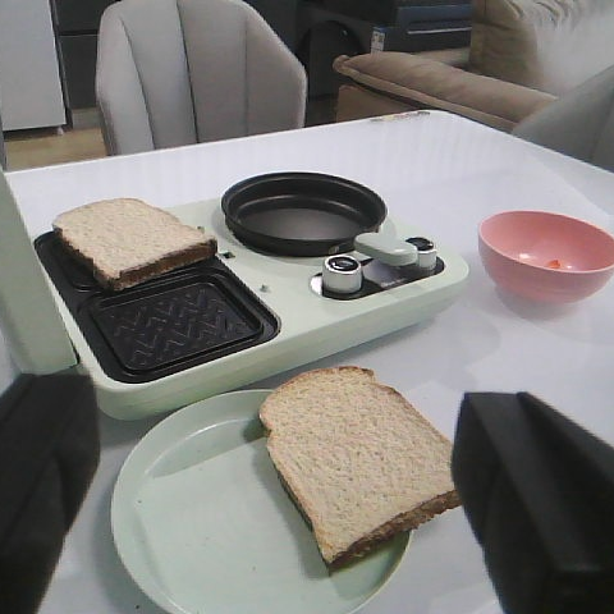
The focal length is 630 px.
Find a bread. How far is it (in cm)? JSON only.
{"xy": [361, 461], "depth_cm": 40.2}
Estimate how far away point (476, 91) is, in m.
1.634
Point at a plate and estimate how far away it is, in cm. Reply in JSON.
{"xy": [214, 540], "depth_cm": 37.8}
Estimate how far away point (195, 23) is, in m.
1.423
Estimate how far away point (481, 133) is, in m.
1.096
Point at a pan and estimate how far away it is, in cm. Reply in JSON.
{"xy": [284, 214], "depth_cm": 65.6}
